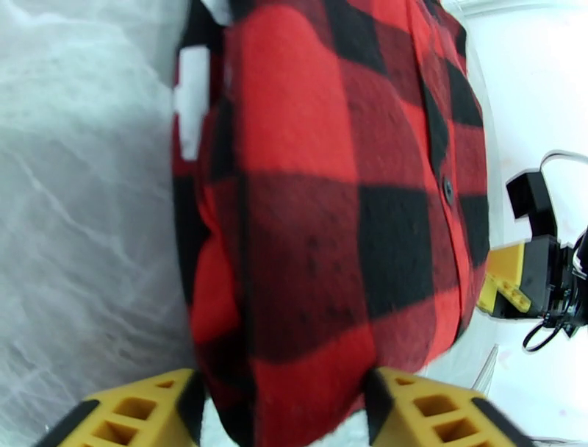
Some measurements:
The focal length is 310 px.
Viewed through the wrist-mounted camera, the plaid garment near (329, 174) is displaced vertically from the gripper's boresight by 6 centimeters up.
